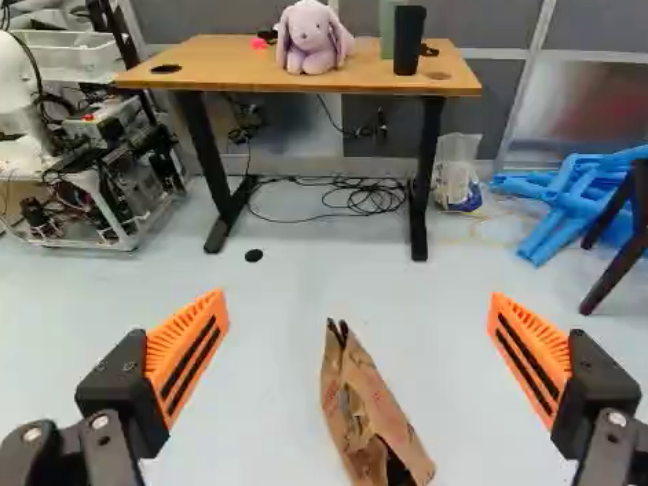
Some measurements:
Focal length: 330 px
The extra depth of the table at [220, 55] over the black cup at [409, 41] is 0.23 meters.
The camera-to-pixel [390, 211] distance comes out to 1.56 meters.
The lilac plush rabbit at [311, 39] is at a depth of 0.88 meters.
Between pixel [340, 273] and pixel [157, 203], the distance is 0.90 meters.
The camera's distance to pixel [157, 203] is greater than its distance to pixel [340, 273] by 0.26 meters.
